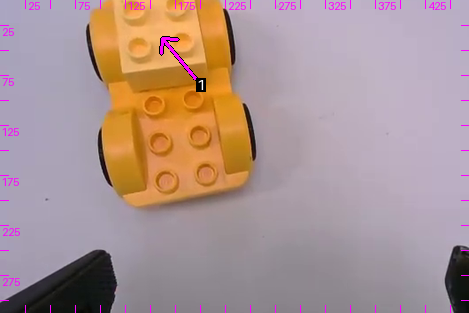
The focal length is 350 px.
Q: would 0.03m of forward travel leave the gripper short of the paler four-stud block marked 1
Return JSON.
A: {"value": true}
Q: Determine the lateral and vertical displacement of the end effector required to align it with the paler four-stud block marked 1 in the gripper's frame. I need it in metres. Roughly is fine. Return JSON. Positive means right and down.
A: {"right_m": -0.05, "down_m": -0.05}
